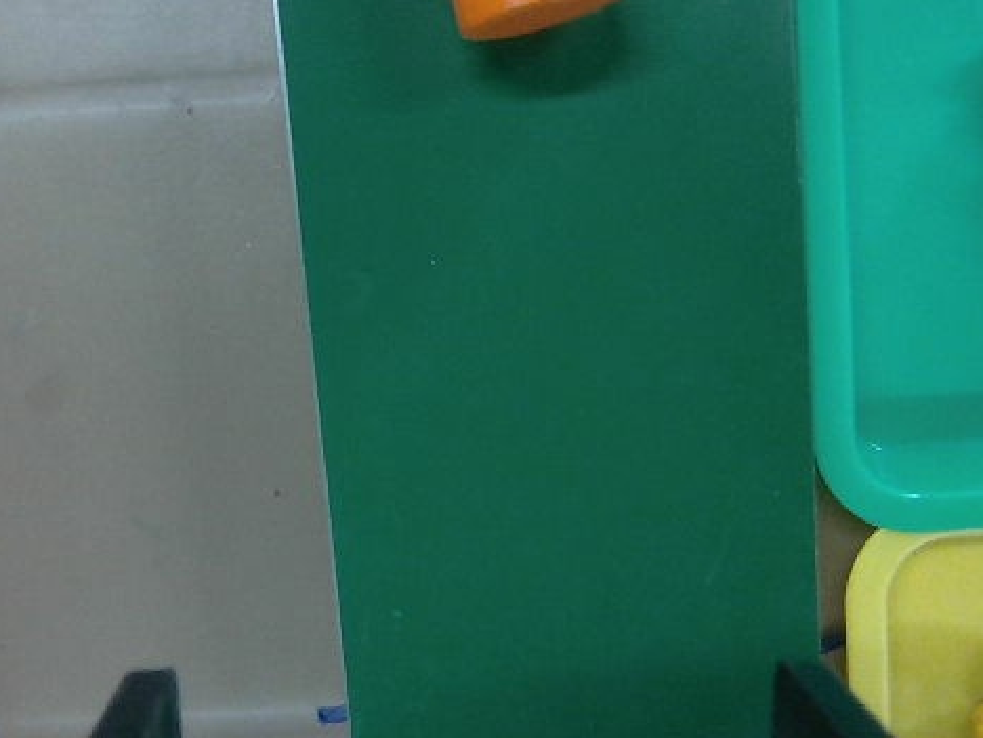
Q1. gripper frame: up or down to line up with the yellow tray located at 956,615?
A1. down

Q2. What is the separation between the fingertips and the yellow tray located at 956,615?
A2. 29.2 centimeters

